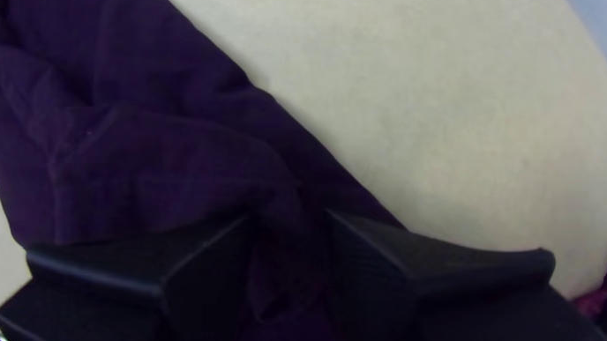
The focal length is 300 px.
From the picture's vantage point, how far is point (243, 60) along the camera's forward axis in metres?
0.159

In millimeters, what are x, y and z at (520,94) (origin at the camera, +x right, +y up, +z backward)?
(139, 44, -152)

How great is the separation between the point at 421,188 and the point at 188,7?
0.577 ft

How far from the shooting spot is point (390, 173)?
0.156 metres

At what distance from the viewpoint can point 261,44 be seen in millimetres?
158

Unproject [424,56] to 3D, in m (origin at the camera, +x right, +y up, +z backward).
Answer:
(0.070, 0.064, -0.155)

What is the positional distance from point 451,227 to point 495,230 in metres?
0.032

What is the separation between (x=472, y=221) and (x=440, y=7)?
13.1cm

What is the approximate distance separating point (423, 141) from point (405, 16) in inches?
2.95

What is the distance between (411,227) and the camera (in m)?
0.156

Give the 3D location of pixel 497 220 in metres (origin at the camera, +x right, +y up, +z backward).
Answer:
(0.116, -0.033, -0.154)

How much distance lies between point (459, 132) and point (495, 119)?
0.028 m

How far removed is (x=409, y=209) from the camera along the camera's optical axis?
156 millimetres

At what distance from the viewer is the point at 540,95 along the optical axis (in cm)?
15.2

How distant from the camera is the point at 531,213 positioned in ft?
0.500

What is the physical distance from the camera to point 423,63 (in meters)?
0.155

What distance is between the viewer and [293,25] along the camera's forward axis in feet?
0.517

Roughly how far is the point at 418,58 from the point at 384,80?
26 millimetres
